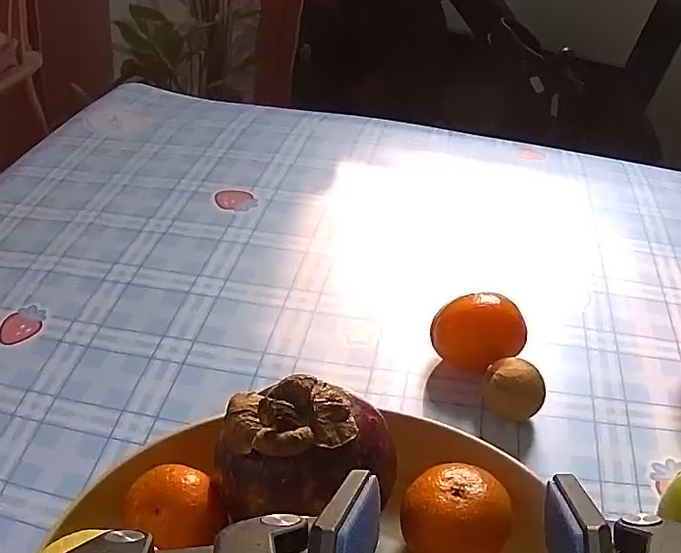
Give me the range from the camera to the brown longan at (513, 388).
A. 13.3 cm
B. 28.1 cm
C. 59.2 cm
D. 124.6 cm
B.
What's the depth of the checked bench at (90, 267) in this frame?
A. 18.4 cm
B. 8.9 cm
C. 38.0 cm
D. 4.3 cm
C.
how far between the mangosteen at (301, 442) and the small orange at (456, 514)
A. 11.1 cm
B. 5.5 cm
B.
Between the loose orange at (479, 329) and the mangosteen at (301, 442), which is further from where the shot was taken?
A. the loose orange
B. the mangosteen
A.
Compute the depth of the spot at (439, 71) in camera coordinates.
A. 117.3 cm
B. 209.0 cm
A.
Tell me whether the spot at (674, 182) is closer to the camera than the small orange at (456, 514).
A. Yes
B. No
B.
